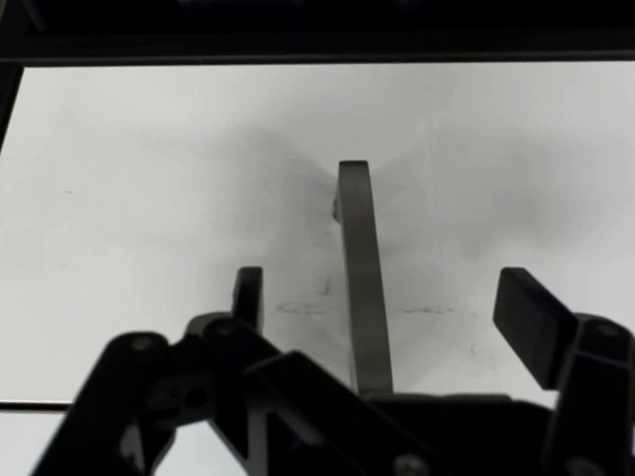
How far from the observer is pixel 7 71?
23.5 centimetres

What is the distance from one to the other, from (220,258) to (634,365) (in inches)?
5.67

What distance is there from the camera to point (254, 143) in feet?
0.729

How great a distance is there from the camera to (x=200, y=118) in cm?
22.7

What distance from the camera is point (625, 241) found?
20.8 cm

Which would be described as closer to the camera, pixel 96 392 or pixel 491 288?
pixel 96 392

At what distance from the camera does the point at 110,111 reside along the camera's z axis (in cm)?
22.7

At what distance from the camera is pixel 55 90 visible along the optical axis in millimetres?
232

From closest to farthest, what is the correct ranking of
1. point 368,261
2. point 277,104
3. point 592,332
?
point 592,332
point 368,261
point 277,104

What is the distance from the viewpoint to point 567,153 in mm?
223

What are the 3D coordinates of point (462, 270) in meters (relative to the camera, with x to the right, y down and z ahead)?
(0.059, 0.013, 0.202)

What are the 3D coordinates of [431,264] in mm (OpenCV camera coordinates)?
(47, 11, 203)

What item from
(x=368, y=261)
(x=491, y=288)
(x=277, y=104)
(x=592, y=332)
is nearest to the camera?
(x=592, y=332)

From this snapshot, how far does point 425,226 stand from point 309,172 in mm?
56

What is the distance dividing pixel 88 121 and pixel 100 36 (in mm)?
49

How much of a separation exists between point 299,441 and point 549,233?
16.4cm

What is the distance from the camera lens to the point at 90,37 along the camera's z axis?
241mm

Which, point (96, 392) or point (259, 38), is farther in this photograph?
point (259, 38)

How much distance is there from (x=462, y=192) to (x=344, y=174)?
0.209ft

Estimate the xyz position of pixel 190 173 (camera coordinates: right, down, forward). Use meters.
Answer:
(-0.057, -0.029, 0.216)

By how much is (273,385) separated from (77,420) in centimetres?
3.5

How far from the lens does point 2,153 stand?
0.219 metres

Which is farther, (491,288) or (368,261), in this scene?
(491,288)
